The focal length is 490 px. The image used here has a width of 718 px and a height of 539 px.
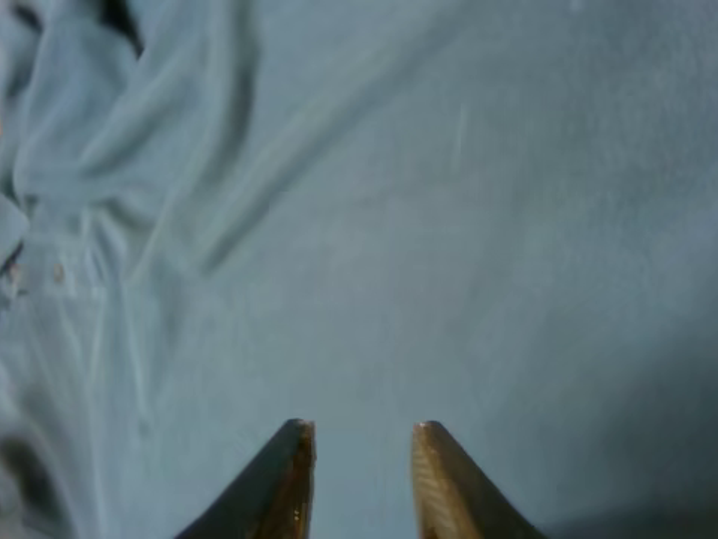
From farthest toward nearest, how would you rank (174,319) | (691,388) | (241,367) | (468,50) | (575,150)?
(174,319) > (241,367) > (468,50) > (575,150) > (691,388)

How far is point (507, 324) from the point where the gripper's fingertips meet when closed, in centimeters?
11.3

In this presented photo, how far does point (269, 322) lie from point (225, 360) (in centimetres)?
4.1

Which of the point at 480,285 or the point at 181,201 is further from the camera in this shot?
the point at 181,201

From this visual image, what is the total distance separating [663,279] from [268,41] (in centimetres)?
22.3

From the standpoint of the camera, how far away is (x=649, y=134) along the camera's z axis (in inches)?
6.52

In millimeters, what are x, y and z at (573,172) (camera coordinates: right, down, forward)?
(80, -36, 179)

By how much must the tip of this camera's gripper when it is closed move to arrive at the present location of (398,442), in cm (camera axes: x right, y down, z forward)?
(1.8, 4.3, 12.1)

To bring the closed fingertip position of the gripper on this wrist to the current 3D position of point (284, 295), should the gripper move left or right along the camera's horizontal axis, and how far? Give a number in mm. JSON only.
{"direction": "left", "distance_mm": 38}

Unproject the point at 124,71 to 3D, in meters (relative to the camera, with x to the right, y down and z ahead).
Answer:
(-0.150, -0.127, 0.309)

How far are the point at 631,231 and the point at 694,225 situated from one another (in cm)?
1.8

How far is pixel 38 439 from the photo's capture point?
0.393 metres

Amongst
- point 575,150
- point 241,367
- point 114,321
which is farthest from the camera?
point 114,321

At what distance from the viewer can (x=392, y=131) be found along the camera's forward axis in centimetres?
22.1

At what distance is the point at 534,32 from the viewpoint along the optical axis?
0.188m

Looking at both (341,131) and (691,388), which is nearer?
(691,388)

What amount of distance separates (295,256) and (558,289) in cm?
12.8

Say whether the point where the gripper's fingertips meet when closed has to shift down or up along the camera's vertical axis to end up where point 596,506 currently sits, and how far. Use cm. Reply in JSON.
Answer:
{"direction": "down", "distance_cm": 5.1}

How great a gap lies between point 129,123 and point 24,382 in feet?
0.827

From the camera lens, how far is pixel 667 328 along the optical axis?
162 mm

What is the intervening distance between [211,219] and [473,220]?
0.158 metres

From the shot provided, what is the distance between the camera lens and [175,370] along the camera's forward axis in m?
0.297

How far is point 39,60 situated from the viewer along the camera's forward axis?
314 mm

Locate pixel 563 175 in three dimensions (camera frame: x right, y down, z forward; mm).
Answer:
(77, -35, 181)

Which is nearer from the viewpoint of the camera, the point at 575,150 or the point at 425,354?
the point at 575,150

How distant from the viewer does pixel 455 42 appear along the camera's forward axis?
205mm

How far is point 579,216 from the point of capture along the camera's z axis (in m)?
0.177
